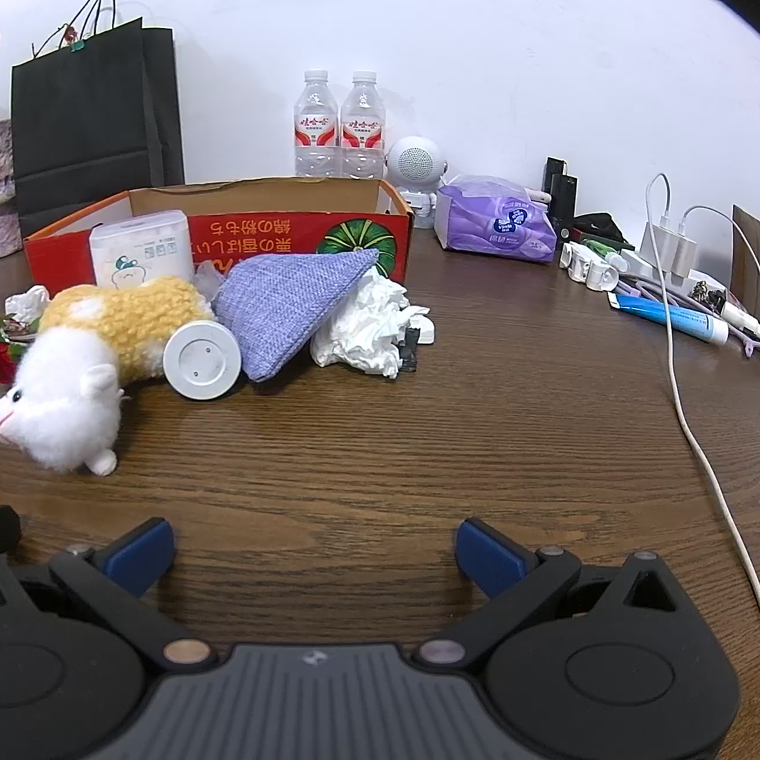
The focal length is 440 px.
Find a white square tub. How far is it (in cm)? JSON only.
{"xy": [141, 246], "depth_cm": 23.5}
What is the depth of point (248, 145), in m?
0.56
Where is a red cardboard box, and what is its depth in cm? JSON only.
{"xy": [293, 234], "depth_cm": 29.6}
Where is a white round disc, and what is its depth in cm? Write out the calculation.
Pixel: (202, 360)
Edge pixels: (189, 323), (214, 398)
Apparent size = sqrt((214 - 189)^2 + (398 - 323)^2) = 79 px
Physical size ≈ 4.1 cm
Depth = focal length * physical size / apparent size = 440 * 4.1 / 79 = 22.8 cm
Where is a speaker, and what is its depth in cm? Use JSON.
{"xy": [413, 164], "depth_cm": 50.1}
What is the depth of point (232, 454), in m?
0.20
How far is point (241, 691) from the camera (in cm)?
4.8
